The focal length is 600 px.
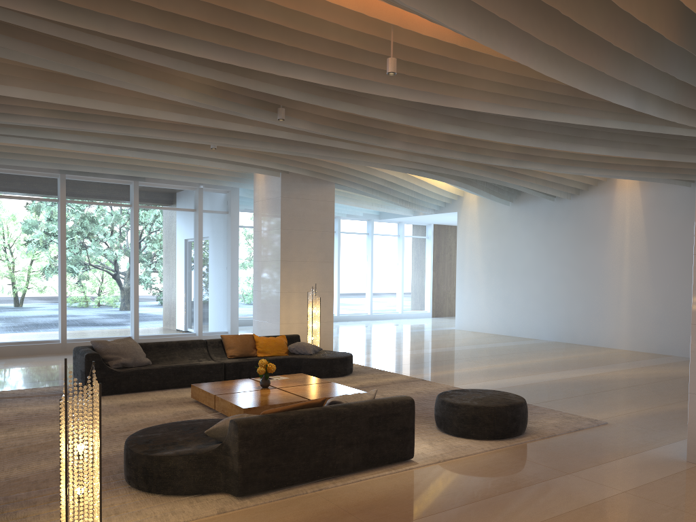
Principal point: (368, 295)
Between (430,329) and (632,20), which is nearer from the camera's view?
(632,20)

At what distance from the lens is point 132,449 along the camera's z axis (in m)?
4.57

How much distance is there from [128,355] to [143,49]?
4.53 metres

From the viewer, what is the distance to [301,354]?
9815 millimetres

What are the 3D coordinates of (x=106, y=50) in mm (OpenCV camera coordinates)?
(-2435, -2274, 5591)

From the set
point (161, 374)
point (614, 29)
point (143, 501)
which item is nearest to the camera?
point (143, 501)

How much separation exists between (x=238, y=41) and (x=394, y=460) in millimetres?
3849

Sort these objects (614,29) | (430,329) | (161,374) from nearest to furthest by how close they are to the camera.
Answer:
(614,29)
(161,374)
(430,329)

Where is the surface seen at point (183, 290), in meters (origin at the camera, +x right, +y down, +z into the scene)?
(-4.14, -0.12, 13.44)

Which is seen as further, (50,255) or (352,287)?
(352,287)

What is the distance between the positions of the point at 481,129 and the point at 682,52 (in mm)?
2565

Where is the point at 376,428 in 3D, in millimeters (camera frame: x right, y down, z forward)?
(67, 1110, 5039)

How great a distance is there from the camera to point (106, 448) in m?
5.59

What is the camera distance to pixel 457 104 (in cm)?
665

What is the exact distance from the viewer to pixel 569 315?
583 inches

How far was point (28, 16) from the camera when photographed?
4.59m

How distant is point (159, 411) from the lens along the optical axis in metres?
7.05

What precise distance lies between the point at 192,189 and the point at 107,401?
6.95m

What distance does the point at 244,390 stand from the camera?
727 centimetres

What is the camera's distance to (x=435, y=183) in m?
15.5

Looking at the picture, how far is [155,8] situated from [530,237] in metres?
12.5

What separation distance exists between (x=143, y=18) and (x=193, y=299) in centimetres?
943

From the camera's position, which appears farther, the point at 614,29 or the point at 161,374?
the point at 161,374
